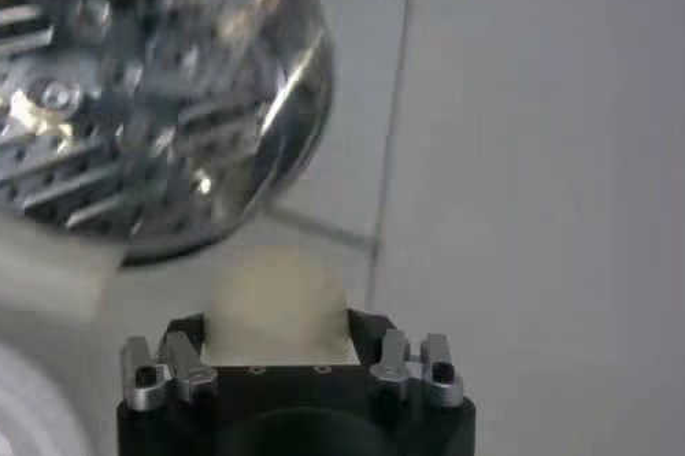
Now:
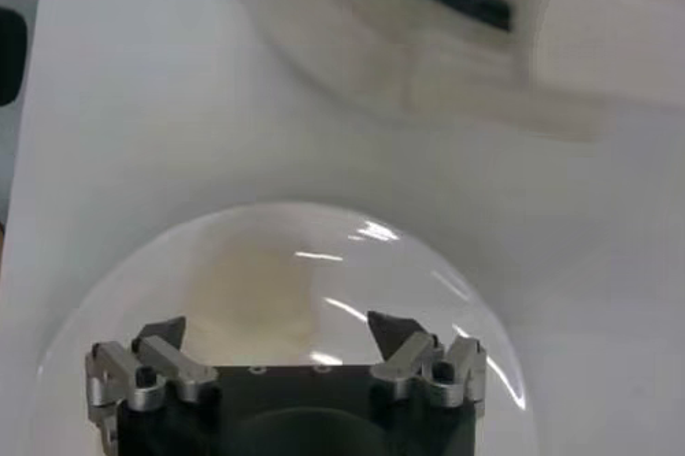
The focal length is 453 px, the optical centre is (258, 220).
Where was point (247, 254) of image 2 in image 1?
out of view
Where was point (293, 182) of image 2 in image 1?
out of view
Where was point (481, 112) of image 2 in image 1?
[114, 273]
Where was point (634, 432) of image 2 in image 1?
out of view
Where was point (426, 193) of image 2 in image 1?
[60, 325]
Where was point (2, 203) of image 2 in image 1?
out of view
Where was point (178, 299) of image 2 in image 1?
out of view
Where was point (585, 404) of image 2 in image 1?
out of view
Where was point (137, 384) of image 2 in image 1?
on the gripper
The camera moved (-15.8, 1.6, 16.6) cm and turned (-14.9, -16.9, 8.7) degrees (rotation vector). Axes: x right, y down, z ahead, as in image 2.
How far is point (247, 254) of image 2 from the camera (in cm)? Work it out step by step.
Same point in image 1: out of view, so can't triangulate
Depth ≈ 27.7 cm
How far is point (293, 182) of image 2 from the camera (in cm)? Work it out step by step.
Same point in image 1: out of view, so can't triangulate
Depth ≈ 29.8 cm
